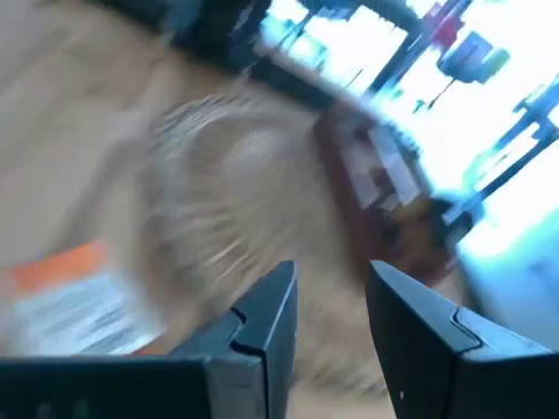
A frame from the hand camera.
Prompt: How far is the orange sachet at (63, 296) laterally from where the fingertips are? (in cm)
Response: 15.4 centimetres left

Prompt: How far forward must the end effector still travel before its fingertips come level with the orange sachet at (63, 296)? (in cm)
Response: 9.6 centimetres

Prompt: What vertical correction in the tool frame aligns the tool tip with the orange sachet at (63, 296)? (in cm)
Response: 7.0 centimetres down

